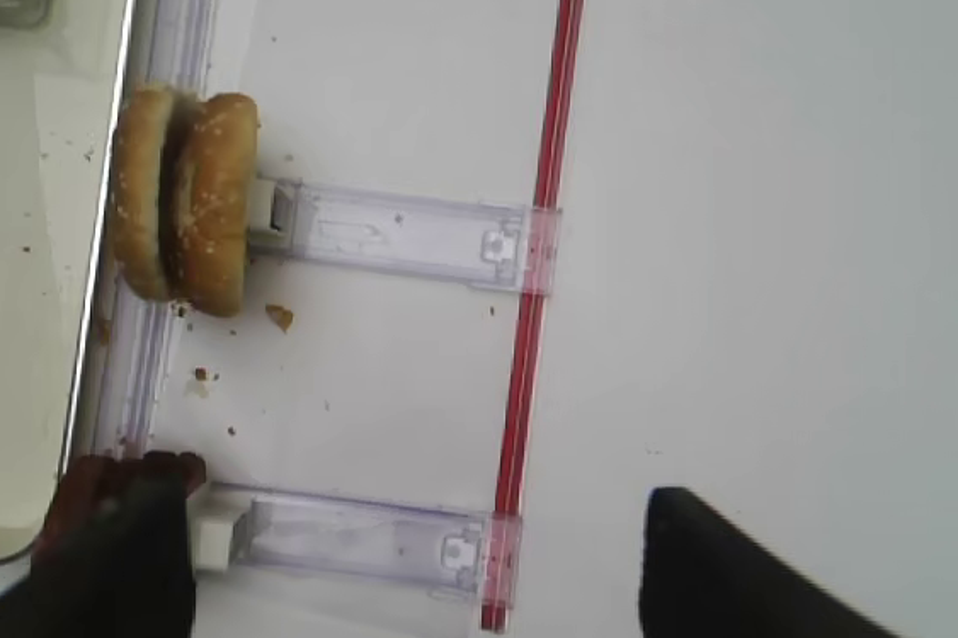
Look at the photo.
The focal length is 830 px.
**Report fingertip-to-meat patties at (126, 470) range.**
23.0 centimetres

